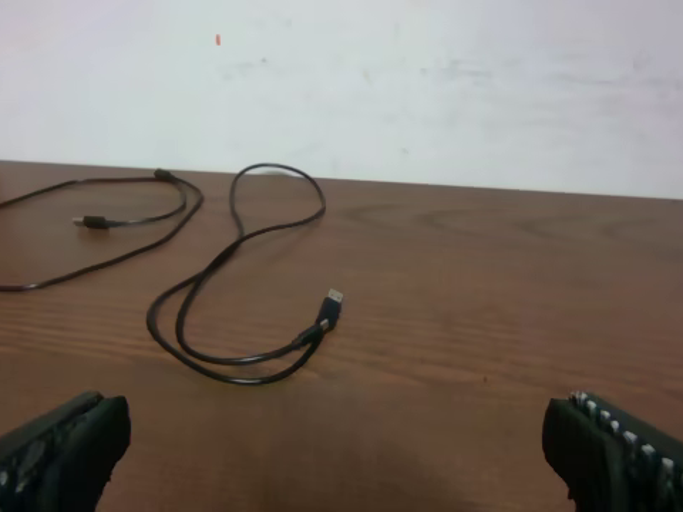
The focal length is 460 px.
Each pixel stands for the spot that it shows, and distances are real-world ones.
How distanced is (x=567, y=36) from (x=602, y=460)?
548mm

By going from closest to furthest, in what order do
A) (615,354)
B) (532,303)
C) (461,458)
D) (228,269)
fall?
(461,458), (615,354), (532,303), (228,269)

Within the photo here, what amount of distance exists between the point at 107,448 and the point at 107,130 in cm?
61.3

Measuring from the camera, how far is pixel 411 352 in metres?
0.344

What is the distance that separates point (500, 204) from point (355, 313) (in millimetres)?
284

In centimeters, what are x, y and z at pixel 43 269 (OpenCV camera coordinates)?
(-27.3, 1.2, 42.1)

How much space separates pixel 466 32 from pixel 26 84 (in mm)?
551

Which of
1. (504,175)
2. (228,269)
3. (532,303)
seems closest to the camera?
(532,303)

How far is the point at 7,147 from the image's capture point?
0.636m

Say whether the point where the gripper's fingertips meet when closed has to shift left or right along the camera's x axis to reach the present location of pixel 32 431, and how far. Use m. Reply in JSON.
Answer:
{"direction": "left", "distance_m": 0.049}

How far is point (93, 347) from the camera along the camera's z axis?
1.105ft

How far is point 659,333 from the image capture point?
37.0 centimetres

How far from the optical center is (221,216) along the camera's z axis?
518 mm

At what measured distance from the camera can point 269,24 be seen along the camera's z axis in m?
0.529

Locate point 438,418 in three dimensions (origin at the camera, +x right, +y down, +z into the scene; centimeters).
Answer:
(6.2, 10.4, 29.3)

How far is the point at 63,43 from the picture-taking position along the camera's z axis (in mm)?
559

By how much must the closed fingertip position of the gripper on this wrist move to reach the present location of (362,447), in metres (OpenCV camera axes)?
(0.013, 0.080, 0.179)

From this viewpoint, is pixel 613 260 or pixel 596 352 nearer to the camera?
pixel 596 352

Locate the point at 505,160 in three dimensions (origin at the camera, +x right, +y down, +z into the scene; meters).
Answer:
(0.208, -0.121, 0.583)

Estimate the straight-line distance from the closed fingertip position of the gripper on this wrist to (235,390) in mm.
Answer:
231

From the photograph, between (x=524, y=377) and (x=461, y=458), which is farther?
(x=524, y=377)

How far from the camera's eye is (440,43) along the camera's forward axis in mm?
522

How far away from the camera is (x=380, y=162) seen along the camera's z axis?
60.0 cm

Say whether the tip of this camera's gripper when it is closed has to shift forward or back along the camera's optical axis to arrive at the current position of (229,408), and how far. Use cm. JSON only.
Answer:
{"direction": "forward", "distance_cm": 19.9}

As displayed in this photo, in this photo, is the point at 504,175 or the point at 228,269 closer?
the point at 228,269

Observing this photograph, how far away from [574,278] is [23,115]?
0.700 m

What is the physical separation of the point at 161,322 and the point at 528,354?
283 mm
